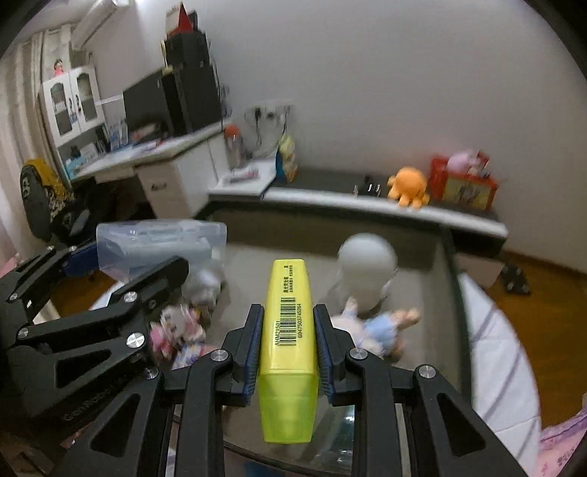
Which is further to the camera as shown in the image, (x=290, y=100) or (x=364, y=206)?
(x=290, y=100)

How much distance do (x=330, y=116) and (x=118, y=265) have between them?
1190mm

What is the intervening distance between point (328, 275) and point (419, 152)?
3.631ft

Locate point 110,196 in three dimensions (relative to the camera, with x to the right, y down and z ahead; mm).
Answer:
(-1492, -377, 1453)

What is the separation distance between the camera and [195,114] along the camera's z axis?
3.191 ft

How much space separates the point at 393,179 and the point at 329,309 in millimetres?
927

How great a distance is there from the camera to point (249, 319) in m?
0.097

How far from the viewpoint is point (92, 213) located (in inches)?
47.77

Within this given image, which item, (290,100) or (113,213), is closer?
(290,100)

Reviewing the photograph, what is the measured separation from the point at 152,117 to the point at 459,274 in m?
1.637

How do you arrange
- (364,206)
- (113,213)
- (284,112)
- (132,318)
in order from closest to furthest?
1. (132,318)
2. (364,206)
3. (284,112)
4. (113,213)

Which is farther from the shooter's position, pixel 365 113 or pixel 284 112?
pixel 284 112

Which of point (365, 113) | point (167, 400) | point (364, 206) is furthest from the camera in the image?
point (365, 113)

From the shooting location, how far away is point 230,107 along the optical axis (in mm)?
1172

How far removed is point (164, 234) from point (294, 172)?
1.120 m

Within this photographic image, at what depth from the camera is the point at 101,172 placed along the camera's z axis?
103.1 cm

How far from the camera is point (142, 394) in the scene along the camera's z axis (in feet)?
0.153

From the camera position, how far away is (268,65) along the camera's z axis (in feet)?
3.149

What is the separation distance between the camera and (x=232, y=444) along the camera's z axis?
0.358ft

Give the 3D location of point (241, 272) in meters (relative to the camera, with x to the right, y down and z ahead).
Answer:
(-0.058, 0.038, 0.249)

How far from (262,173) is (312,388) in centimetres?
117.7

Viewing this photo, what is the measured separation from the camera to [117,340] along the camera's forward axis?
61 mm

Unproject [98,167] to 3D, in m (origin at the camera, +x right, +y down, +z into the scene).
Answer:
(-1.311, -0.516, 1.104)
